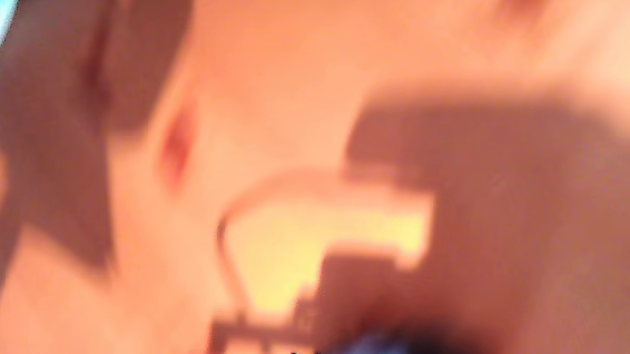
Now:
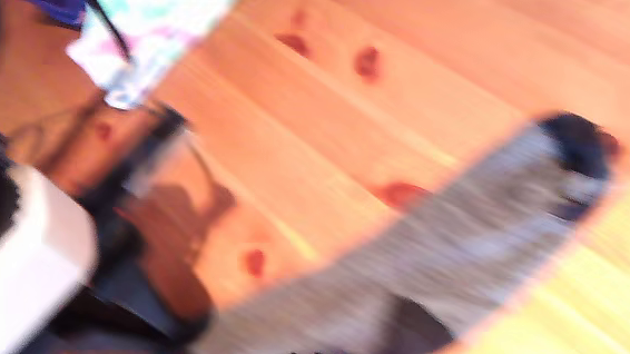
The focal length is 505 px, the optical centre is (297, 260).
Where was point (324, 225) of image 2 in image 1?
out of view
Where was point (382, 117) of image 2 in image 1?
[195, 255]
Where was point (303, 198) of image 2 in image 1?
out of view
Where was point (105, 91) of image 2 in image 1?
out of view
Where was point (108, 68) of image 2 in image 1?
out of view
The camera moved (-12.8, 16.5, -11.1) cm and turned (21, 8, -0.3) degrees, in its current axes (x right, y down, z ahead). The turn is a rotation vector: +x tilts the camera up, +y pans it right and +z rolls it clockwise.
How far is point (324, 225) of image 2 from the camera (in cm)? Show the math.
In image 1: out of view, so can't triangulate
Depth ≈ 29.2 cm
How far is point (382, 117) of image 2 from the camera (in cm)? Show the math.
In image 1: (195, 255)
Lens distortion: small
With the camera's turn undone = (195, 255) rotated by (-21, -8, 0.3) degrees = (108, 452)
Shift in y = 452 - 117 = 335 px
Pixels from centre = 452 - 260 = 192 px
Depth = (focal length × move down - pixels from centre × move ahead) / shift = (505 × 16.5 - 192 × (-11.1)) / 335 = (8332.5 - (-2131.2)) / 335 = 10463.7 / 335 = 31.2 cm
